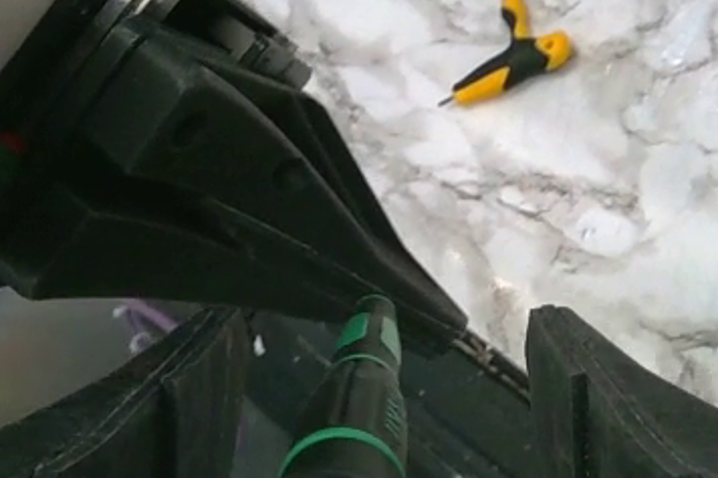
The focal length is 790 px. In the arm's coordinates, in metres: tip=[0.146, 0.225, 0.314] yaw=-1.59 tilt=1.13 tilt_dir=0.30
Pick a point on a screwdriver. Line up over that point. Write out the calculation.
Screwdriver: at (531, 55)
Where the gripper would land: (386, 320)
Error right in the picture ≈ -0.098 m (as if seen from straight overhead; perspective puts the point's pixel right of the landing spot)
Error up in the picture ≈ 0.162 m
Picture right, in the arm's axes = (cos(yaw), sin(yaw)) = (cos(-1.59), sin(-1.59)) = (-0.019, -1.000)
Picture up, in the arm's axes = (-sin(yaw), cos(yaw)) = (1.000, -0.019)
Move = error right × picture right + error up × picture up = -0.098 × (-0.019, -1.000) + 0.162 × (1.000, -0.019) = (0.164, 0.095) m
Target = tip + move = (0.146, 0.225) + (0.164, 0.095) = (0.310, 0.320) m
Length of the move = √(0.164² + 0.095²) = 0.190 m
Lined up already (within 0.02 m)? 0.190 ≥ 0.02, so no
